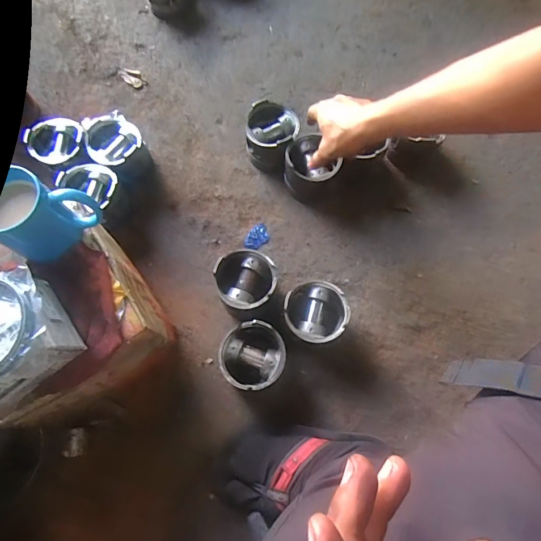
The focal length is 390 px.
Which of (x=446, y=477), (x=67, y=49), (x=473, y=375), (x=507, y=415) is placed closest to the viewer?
(x=446, y=477)

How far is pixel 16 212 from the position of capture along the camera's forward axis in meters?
0.425

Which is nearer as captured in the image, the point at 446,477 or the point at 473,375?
the point at 446,477

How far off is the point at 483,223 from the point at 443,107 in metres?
0.379

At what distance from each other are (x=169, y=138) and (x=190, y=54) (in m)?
0.209

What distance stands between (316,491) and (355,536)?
25.9cm

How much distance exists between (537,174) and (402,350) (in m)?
0.430

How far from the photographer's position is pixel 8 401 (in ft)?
1.391

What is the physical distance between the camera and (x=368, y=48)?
84.3 centimetres

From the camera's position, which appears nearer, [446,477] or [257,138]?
[446,477]

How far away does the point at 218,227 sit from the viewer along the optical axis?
70.3cm

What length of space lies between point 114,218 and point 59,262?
0.207 m

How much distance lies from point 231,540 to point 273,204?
52.9 cm

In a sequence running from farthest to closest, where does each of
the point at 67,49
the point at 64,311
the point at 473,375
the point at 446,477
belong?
the point at 67,49, the point at 64,311, the point at 473,375, the point at 446,477

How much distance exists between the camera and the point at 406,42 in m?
0.841

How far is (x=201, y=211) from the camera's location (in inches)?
28.20

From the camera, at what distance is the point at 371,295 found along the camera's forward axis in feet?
2.164

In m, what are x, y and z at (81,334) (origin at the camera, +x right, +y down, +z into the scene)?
(-0.221, 0.075, 0.459)

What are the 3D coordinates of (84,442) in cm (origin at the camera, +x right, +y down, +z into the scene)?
(-26.3, 24.3, 55.5)

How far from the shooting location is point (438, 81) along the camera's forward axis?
404 mm

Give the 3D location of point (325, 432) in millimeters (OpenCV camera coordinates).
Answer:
(81, 238, 577)

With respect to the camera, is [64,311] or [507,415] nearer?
[507,415]

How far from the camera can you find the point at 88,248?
0.485 metres
